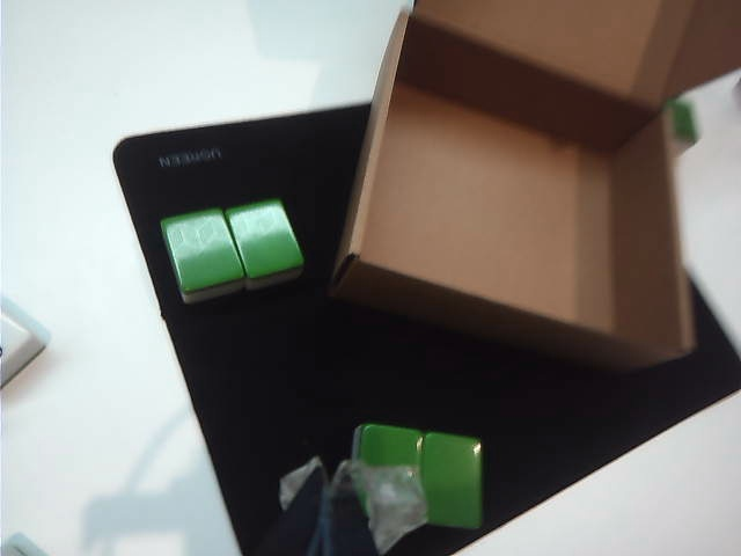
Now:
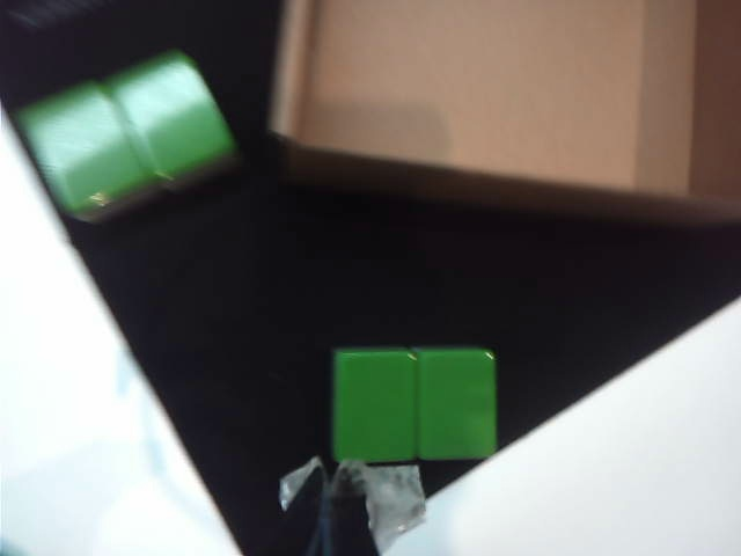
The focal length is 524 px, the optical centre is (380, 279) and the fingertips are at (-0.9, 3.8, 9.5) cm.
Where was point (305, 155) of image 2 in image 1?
[362, 269]
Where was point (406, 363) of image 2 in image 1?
[414, 439]
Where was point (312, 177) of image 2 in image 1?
[354, 292]
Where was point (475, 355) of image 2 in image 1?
[468, 440]
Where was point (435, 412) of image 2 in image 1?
[435, 484]
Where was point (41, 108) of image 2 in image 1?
[175, 219]
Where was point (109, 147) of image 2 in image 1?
[218, 251]
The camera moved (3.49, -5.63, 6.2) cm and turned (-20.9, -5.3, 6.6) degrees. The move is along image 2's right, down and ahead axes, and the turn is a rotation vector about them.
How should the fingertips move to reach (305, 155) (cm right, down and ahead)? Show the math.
In image 1: (362, 269)
Lens distortion: small
Corrected for the turn = (362, 269) rotated by (20.9, 5.3, -6.6) degrees = (399, 67)
Disparity in x = 399 − 305 = 94 px
Pixels from centre = 399 − 380 = 19 px
Depth = (focal length × move right − pixels from centre × move ahead) ÷ disparity = (524 × 3.49 − 19 × 6.2) ÷ 94 = (1828.76 − 117.8) ÷ 94 = 1710.96 ÷ 94 = 18.2 cm
Right of the camera = (x − centre x) × depth ÷ focal length = (305 − 380) × 18.2 ÷ 524 = -2.6 cm
Down from the camera = (y − centre y) × depth ÷ focal length = (155 − 279) × 18.2 ÷ 524 = -4.3 cm
Offset = (right, down, depth) − fingertips = (-2.6, -4.3, 18.2) − (-0.9, 3.8, 9.5) = (-1.7, -8.1, 8.7) cm
Between the fingers? no
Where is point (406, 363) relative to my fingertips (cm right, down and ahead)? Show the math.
In image 1: (414, 439)
Lens distortion: small
Corrected for the turn = (414, 439) rotated by (20.9, 5.3, -6.6) degrees = (468, 236)
Disparity in y = 236 − 363 = -127 px
Pixels from centre = 236 − 279 = -43 px
Depth = (focal length × move down − pixels from centre × move ahead) ÷ disparity = (524 × (-5.63) − (-43) × 6.2) ÷ (-127) = (-2950.12 − (-266.6)) ÷ (-127) = -2683.52 ÷ (-127) = 21.1 cm
Right of the camera = (x − centre x) × depth ÷ focal length = (406 − 380) × 21.1 ÷ 524 = 1.0 cm
Down from the camera = (y − centre y) × depth ÷ focal length = (363 − 279) × 21.1 ÷ 524 = 3.4 cm
Offset = (right, down, depth) − fingertips = (1.0, 3.4, 21.1) − (-0.9, 3.8, 9.5) = (1.9, -0.4, 11.6) cm
Between the fingers? no
